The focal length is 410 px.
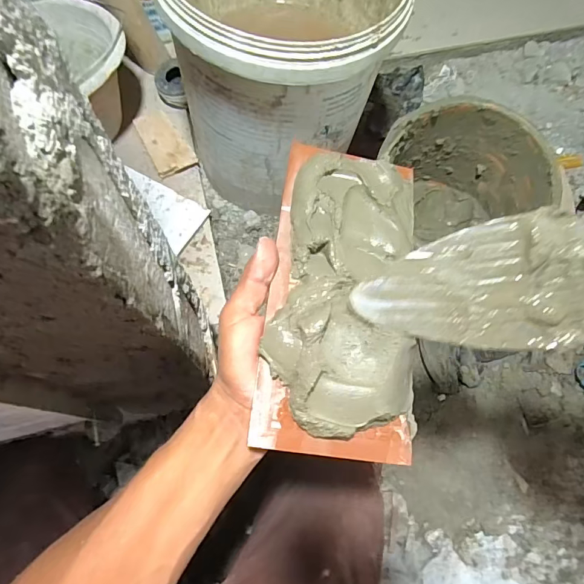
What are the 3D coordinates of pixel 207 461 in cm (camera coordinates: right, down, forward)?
(-5.8, 11.5, 28.1)

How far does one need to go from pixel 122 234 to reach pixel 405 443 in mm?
234

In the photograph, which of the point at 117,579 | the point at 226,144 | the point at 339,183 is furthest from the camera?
the point at 226,144

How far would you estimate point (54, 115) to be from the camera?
18.2 centimetres

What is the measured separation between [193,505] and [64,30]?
82.4cm

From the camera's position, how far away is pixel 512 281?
0.27 metres

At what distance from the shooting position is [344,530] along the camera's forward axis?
0.48m

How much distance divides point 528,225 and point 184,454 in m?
0.27

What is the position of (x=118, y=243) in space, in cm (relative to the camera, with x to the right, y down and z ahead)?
(-10.1, -2.8, 24.1)

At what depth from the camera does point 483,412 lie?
0.70m

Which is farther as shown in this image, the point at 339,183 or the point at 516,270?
the point at 339,183

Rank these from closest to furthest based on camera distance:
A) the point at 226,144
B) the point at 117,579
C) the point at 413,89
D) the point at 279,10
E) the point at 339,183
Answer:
the point at 117,579 → the point at 339,183 → the point at 226,144 → the point at 279,10 → the point at 413,89

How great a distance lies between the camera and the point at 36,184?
6.06 inches

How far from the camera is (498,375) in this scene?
73.8cm

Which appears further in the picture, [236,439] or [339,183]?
[339,183]

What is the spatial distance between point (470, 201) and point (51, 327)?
73.0 cm

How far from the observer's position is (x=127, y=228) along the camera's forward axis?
27.1 cm

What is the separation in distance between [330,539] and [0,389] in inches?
14.91

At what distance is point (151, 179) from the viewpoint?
75.3cm

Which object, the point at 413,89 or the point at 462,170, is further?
the point at 413,89

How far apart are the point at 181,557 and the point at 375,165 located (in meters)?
0.33

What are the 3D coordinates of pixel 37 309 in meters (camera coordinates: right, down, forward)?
(-0.136, 0.009, 0.221)

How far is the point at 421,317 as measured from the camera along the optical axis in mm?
287
